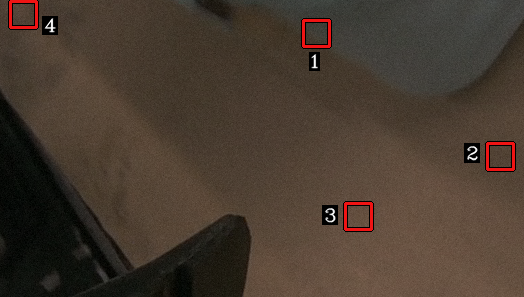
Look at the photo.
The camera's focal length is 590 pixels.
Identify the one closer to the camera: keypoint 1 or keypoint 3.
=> Keypoint 1.
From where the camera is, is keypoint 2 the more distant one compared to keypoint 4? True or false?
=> False.
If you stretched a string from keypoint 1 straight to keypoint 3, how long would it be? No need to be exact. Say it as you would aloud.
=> One hundred ten millimetres.
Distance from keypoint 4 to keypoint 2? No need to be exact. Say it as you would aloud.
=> Three hundred eighty-one millimetres.
